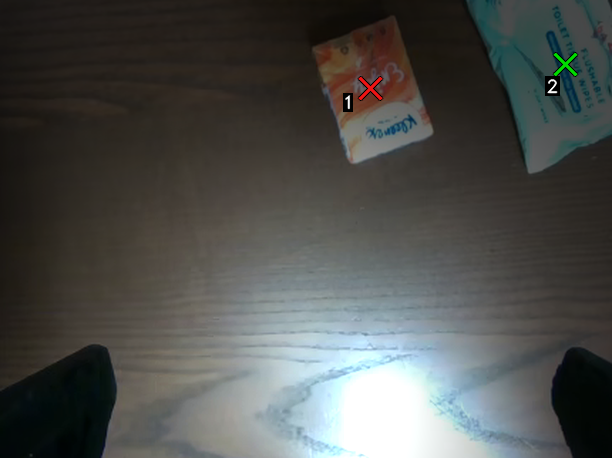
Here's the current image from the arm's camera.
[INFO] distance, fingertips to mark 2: 27.0 cm
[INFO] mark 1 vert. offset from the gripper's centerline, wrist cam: Up: 1.7 cm
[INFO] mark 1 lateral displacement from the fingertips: Right: 2.3 cm
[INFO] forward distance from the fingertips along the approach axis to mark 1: 20.4 cm
